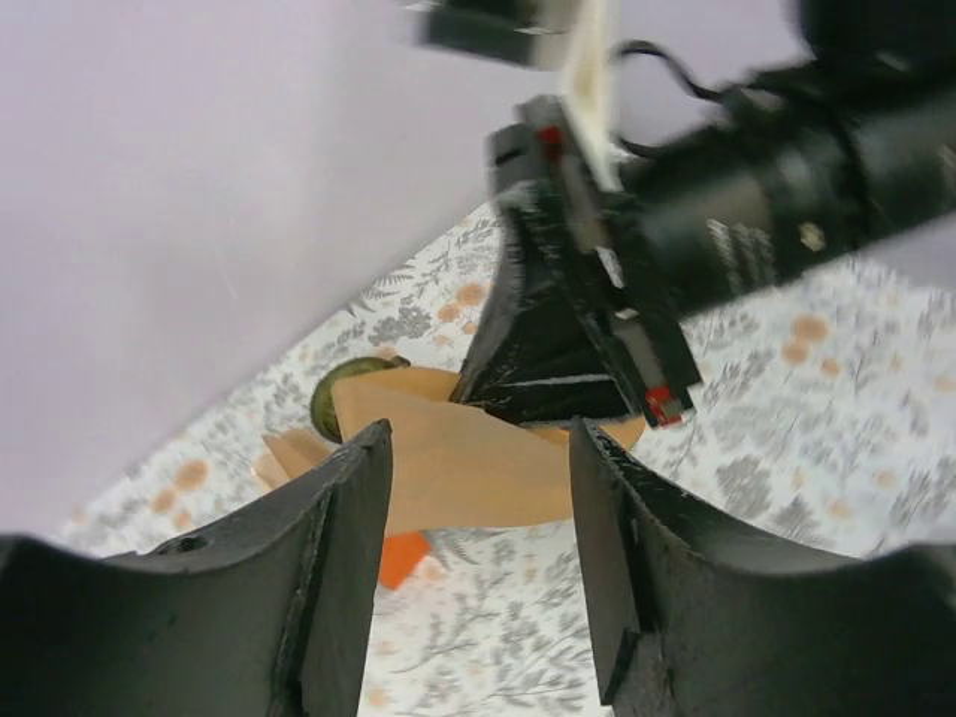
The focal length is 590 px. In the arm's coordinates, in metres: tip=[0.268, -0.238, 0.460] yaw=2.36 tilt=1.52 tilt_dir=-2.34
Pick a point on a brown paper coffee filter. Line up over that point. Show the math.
Brown paper coffee filter: at (469, 469)
Spot straight below the gripper: (572, 693)
Gap right in the picture ≈ -0.022 m
Gap up in the picture ≈ 0.039 m
Picture right, in the arm's axes = (cos(yaw), sin(yaw)) = (cos(2.36), sin(2.36)) = (-0.710, 0.704)
Picture up, in the arm's axes = (-sin(yaw), cos(yaw)) = (-0.704, -0.710)
Move = gap right * picture right + gap up * picture up = -0.022 * (-0.710, 0.704) + 0.039 * (-0.704, -0.710) = (-0.012, -0.043) m
Target = tip + move = (0.268, -0.238) + (-0.012, -0.043) = (0.256, -0.281) m
Length of the move = sqrt((-0.012)^2 + (-0.043)^2) = 0.045 m
Already lined up (within 0.02 m)? 0.045 >= 0.02, so no
